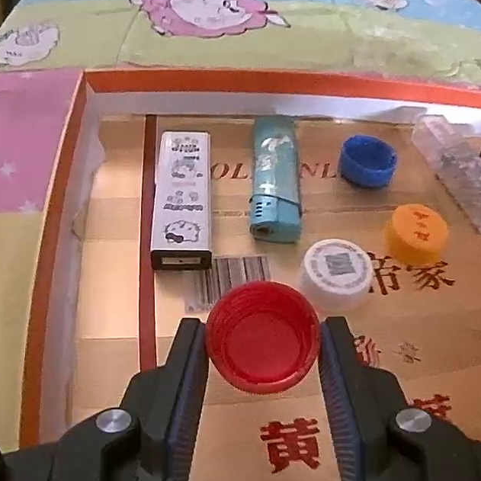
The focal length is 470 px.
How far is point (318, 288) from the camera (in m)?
0.178
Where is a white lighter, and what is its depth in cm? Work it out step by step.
Location: (183, 200)
Edge pixels: (154, 201), (211, 201)
Size in pixels = 211 − 154 = 57 px
True size ≈ 2.5 cm
Distance from the camera = focal length × true size ÷ size in pixels = 470 × 2.5 ÷ 57 = 20.6 cm
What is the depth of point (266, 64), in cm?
31.6
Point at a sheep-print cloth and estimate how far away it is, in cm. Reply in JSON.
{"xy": [210, 13], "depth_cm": 36.7}
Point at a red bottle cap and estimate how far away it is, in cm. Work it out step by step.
Location: (261, 335)
Edge pixels: (262, 280), (262, 395)
Size in pixels = 395 − 280 = 115 px
True size ≈ 3.1 cm
Distance from the camera = focal length × true size ÷ size in pixels = 470 × 3.1 ÷ 115 = 12.7 cm
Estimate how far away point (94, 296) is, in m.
0.174
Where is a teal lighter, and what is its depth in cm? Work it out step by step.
Location: (274, 177)
Edge pixels: (251, 178), (299, 180)
Size in pixels = √((299 − 251)² + (180 − 178)²) = 48 px
True size ≈ 2.2 cm
Distance from the camera = focal length × true size ÷ size in pixels = 470 × 2.2 ÷ 48 = 21.5 cm
